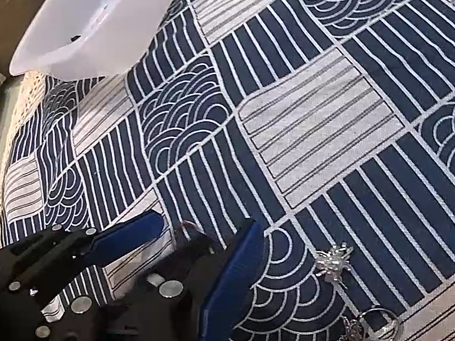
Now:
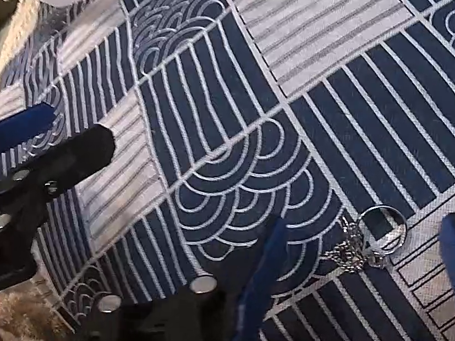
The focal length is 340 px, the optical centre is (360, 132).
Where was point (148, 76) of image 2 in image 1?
[164, 175]
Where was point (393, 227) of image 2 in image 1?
[388, 321]
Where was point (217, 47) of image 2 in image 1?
[224, 153]
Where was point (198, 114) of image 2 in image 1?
[215, 218]
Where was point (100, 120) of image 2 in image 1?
[122, 211]
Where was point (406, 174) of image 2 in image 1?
[397, 277]
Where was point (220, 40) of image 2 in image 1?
[227, 147]
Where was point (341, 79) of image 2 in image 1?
[339, 193]
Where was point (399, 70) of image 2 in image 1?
[390, 184]
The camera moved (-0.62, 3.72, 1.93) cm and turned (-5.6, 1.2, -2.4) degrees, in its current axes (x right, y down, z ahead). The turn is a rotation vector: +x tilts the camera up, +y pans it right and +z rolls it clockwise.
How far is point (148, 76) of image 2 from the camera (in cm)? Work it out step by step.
Same point in image 1: (164, 175)
Lens distortion: too large to triangulate
Estimated depth: about 17.2 cm
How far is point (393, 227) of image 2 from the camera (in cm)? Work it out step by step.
Same point in image 1: (388, 321)
Lens distortion: too large to triangulate
Estimated depth: about 12.8 cm
